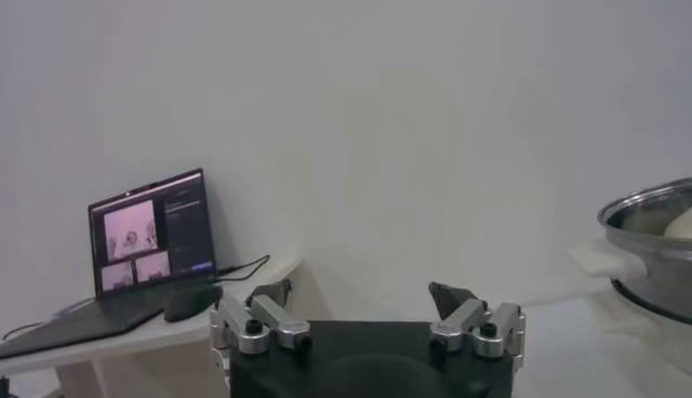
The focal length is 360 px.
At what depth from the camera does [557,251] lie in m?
0.674

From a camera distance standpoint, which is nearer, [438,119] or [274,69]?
[438,119]

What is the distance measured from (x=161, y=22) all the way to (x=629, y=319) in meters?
1.039

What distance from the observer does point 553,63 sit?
2.119 ft

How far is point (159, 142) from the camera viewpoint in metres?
0.889

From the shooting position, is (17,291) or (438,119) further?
(17,291)

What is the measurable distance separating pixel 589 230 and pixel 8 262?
60.46 inches

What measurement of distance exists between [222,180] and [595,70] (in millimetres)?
798

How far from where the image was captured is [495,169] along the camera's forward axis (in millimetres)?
690

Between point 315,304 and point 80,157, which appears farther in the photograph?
point 80,157

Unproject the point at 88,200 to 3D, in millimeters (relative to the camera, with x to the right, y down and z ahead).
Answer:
(-712, 0, 966)

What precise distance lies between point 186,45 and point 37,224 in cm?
70.1

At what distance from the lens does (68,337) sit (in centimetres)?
59.9

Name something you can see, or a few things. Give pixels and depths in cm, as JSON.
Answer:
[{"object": "laptop", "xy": [152, 243], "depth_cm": 86.4}]

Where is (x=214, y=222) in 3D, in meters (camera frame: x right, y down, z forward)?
(-0.326, 0.053, 0.869)

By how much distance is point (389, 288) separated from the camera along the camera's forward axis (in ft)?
2.519

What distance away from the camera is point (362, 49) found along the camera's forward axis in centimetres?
73.4

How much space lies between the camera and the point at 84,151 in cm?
95.3
